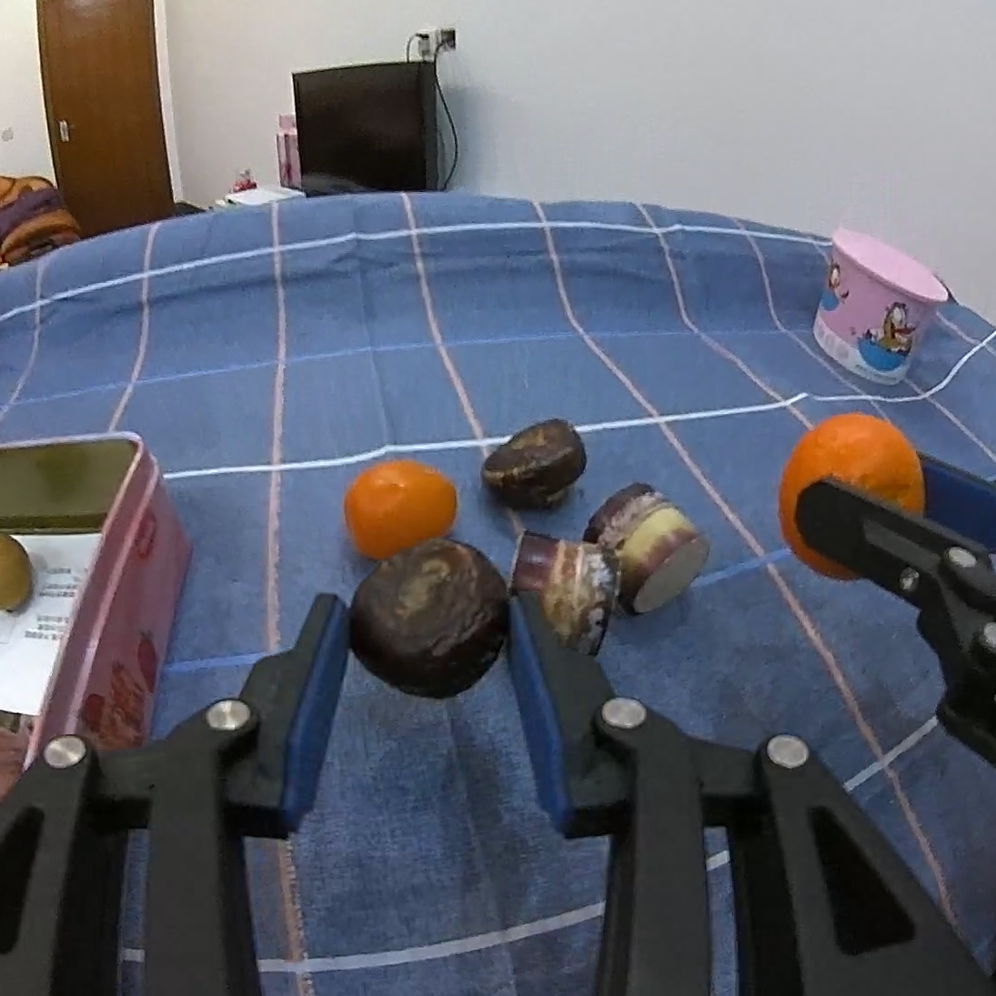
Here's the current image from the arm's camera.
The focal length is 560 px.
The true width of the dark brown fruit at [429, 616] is 1.4 in.
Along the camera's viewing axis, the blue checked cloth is 11.9 in out.
